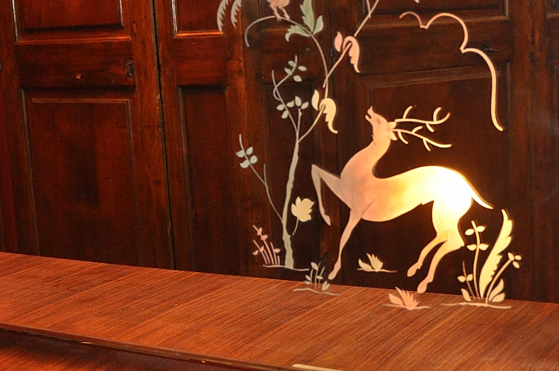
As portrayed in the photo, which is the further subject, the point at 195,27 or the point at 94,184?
the point at 94,184

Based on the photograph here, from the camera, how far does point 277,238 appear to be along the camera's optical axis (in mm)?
898

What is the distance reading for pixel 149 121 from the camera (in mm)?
1164

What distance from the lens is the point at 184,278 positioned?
1.05m

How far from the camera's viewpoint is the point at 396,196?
798 mm

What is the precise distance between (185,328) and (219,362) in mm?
82

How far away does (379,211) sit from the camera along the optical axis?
814mm

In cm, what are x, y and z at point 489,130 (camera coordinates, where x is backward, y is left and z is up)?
(-74, -17, 4)

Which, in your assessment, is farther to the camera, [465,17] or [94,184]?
[94,184]

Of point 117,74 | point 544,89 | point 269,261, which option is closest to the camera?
point 544,89

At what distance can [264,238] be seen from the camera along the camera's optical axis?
0.91m

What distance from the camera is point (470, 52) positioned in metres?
0.75

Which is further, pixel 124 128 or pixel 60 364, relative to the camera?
pixel 124 128

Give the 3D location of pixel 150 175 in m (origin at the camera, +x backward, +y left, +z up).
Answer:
(-1.16, 0.16, 0.01)

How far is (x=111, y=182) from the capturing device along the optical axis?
3.99 feet

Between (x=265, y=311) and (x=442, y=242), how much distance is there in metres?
0.21

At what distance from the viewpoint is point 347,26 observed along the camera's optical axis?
0.81m

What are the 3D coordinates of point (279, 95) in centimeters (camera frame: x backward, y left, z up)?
(-87, 0, 9)

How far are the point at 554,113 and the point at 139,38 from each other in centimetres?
58

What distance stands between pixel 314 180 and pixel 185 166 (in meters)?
0.26

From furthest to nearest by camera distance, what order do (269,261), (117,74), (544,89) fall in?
(117,74) → (269,261) → (544,89)

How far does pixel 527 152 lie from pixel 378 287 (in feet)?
0.64

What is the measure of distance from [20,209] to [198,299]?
456mm
